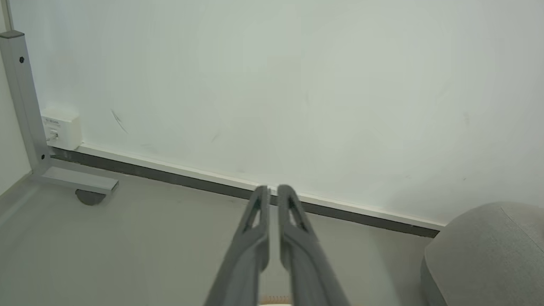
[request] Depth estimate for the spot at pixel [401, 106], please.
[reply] 67.7 centimetres
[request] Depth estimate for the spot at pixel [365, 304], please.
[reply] 61.7 centimetres
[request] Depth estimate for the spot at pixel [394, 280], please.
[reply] 71.0 centimetres
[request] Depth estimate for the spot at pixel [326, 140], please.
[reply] 72.7 centimetres
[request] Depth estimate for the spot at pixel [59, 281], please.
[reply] 47.0 centimetres
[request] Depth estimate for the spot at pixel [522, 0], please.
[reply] 55.4 centimetres
